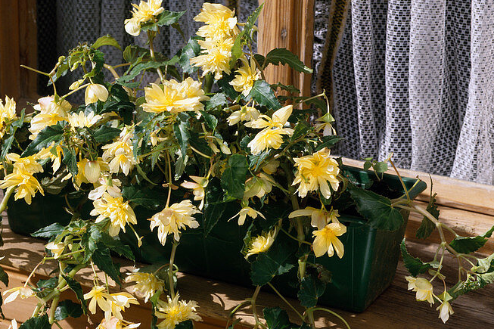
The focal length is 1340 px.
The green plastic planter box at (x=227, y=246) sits 200.5 cm from the camera.
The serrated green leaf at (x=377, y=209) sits 181.7 cm from the camera.
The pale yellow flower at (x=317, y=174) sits 176.0 cm from the camera.
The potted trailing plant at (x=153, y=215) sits 189.3 cm from the camera.
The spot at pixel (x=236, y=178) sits 179.5 cm from the camera.
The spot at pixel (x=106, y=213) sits 186.3 cm from the camera.
